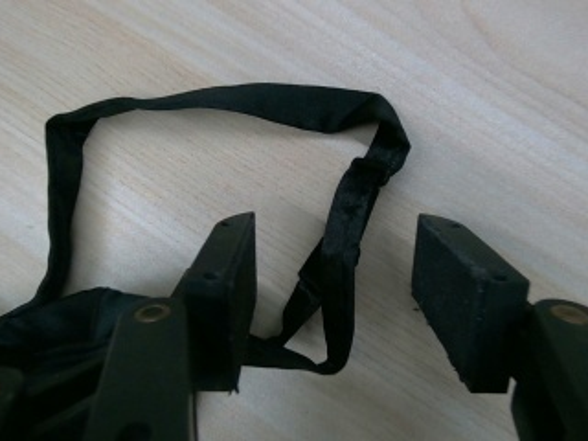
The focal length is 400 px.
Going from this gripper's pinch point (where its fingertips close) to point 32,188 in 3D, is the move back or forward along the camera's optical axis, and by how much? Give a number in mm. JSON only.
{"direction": "forward", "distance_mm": 21}

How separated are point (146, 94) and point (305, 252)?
7.2 centimetres

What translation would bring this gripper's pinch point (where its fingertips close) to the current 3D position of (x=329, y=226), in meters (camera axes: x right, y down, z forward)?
(0.000, -0.005, 0.004)

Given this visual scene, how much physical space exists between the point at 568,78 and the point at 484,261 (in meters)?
0.077

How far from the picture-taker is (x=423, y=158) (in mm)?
117

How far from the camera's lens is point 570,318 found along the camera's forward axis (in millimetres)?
64

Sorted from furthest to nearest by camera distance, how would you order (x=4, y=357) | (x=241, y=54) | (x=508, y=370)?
1. (x=241, y=54)
2. (x=4, y=357)
3. (x=508, y=370)

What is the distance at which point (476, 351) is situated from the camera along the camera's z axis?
0.070 m

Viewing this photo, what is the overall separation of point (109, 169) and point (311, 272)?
7.3 cm

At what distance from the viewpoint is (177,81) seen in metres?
0.128

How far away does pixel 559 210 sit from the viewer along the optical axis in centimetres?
11.2

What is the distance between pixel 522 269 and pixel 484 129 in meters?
0.042

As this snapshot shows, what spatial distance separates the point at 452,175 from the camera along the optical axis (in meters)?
0.116

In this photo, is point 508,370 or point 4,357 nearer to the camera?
point 508,370

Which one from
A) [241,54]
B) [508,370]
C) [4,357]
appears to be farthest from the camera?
[241,54]

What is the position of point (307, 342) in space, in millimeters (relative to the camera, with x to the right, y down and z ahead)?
(4, 37, 120)

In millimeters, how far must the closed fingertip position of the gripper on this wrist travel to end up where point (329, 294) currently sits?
15

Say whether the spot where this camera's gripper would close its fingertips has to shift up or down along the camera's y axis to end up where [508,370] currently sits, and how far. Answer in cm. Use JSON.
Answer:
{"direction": "down", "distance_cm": 2.1}

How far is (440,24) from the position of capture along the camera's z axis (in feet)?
0.387

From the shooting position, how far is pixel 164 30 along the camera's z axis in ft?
0.424

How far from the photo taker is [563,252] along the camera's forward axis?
0.111m

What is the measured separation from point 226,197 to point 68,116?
5.8cm

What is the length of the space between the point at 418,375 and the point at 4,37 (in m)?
0.174

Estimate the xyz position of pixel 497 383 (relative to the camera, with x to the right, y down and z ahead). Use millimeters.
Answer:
(37, 30, 72)

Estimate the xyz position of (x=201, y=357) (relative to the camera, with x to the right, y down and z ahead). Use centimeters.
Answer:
(-1.7, 2.5, 7.3)

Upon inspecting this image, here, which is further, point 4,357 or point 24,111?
point 24,111
